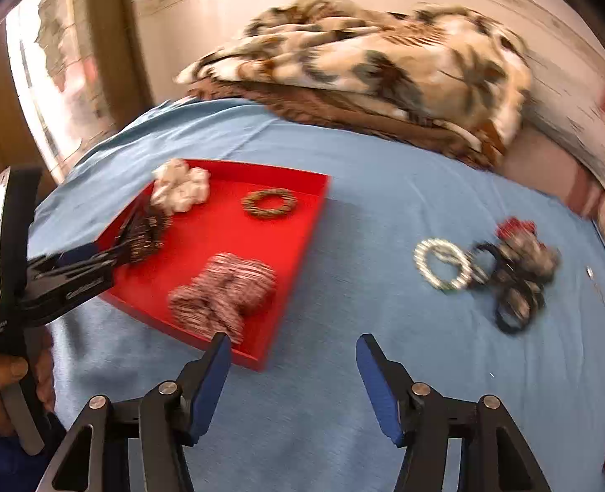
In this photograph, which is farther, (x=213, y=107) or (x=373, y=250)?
(x=213, y=107)

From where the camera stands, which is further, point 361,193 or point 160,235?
point 361,193

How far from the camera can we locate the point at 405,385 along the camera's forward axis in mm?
73

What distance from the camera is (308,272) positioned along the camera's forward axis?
24.9 centimetres

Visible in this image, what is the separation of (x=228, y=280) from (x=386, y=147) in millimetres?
402

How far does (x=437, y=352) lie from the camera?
0.622ft

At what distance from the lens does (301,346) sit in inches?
7.67

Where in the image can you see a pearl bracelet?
(443, 264)

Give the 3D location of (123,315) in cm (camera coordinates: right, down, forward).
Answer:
(-17.7, 6.5, 20.1)

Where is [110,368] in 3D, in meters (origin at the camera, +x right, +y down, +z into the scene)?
(-0.173, 0.105, 0.162)

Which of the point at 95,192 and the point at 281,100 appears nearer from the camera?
the point at 95,192

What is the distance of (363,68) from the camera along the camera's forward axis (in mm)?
394

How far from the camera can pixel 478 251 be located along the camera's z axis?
0.273 metres

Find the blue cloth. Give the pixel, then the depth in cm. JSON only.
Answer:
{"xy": [339, 420], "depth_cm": 15.2}

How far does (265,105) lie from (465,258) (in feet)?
1.704

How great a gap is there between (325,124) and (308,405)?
52.2 cm

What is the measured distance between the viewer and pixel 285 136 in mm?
468

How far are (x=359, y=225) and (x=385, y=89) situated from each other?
31.1 centimetres

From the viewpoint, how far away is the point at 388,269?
25.3 cm
